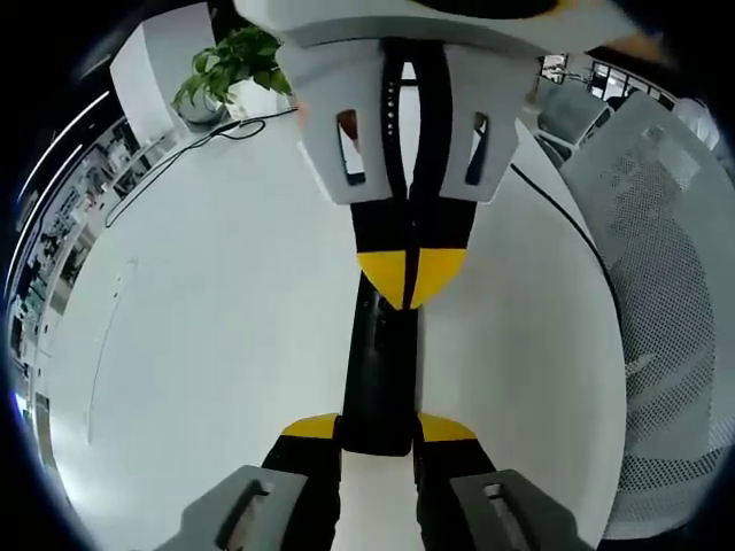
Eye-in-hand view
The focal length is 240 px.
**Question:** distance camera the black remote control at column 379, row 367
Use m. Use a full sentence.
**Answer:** From the look of it, the black remote control at column 379, row 367 is 0.130 metres from the camera.

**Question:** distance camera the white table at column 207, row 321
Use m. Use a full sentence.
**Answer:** From the look of it, the white table at column 207, row 321 is 0.164 metres from the camera.

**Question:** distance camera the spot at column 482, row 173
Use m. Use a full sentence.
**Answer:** From the look of it, the spot at column 482, row 173 is 0.076 metres from the camera.

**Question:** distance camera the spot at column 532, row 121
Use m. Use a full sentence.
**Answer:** From the look of it, the spot at column 532, row 121 is 1.019 metres from the camera.

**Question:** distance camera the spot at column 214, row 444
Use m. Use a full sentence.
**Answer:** From the look of it, the spot at column 214, row 444 is 0.116 metres from the camera.

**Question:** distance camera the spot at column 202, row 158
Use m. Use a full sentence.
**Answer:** From the look of it, the spot at column 202, row 158 is 0.357 metres from the camera.

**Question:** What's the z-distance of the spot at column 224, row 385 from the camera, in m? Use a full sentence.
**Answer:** The estimated depth of the spot at column 224, row 385 from the camera is 0.138 metres.

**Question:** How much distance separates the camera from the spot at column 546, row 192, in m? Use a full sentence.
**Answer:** The z-distance from the camera to the spot at column 546, row 192 is 0.217 metres.

